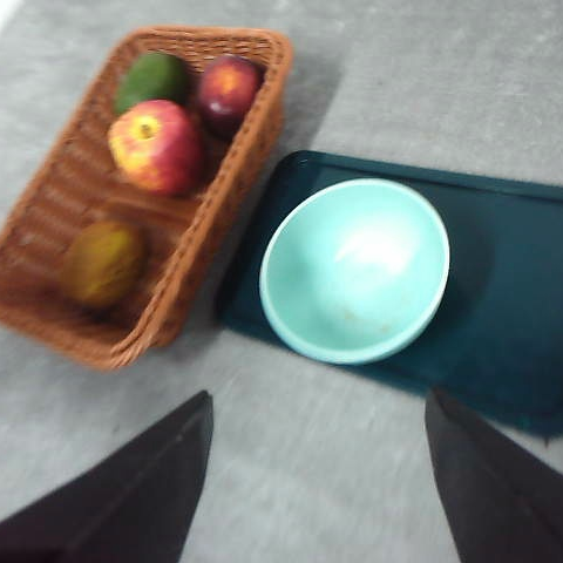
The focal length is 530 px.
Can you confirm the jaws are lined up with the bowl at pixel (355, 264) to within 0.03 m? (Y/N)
N
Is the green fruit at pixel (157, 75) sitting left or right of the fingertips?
left
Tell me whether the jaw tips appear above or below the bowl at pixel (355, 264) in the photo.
below
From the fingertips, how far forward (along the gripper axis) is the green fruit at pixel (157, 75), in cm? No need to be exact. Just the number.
38
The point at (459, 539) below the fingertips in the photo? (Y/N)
Y
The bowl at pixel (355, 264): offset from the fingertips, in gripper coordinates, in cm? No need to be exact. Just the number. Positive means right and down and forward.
[3, 6, 26]
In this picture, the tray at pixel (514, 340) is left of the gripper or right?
right
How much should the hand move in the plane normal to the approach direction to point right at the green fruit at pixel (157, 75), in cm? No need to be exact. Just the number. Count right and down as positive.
[-14, -7]
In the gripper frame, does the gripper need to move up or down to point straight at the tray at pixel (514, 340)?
down
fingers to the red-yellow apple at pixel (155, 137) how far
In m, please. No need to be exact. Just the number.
0.34
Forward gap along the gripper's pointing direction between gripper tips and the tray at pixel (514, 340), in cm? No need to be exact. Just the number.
19
